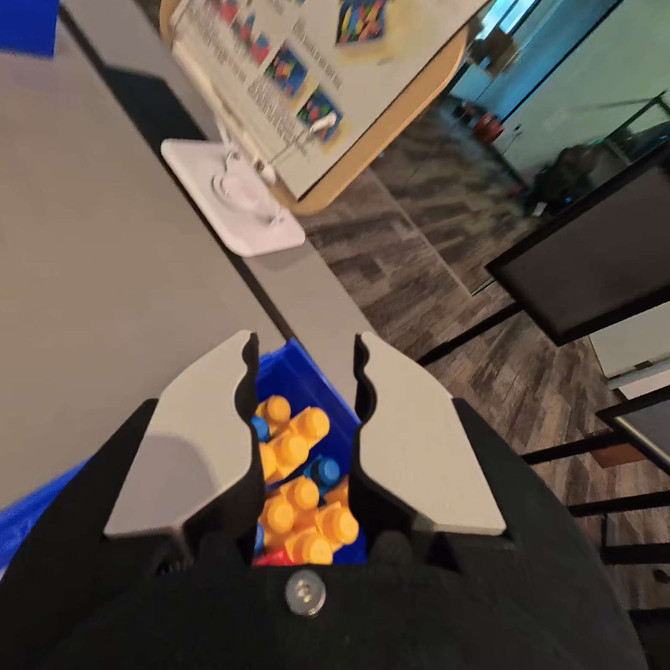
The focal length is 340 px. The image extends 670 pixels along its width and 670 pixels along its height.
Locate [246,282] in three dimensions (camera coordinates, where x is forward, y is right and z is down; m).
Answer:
(0.481, -0.129, -0.070)

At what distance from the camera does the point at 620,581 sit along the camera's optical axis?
1891 millimetres

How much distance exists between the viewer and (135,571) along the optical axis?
0.168ft

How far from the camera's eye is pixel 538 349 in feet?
9.756

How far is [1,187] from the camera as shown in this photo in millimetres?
346

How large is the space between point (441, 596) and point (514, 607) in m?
0.011

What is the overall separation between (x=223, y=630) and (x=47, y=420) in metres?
0.325

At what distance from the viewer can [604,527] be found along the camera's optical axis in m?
2.059

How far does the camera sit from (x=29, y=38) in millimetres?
446

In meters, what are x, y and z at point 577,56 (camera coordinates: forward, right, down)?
(5.315, 3.334, -3.846)

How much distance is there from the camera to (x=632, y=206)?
62.2 cm

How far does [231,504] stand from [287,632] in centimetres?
2.7

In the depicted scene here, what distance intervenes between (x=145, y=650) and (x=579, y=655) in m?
0.059

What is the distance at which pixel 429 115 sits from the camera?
17.016 ft

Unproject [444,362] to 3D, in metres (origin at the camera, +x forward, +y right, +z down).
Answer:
(2.035, 0.622, 0.177)

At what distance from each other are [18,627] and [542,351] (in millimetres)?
3435

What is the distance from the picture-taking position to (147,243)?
417mm

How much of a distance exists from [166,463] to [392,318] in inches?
75.90
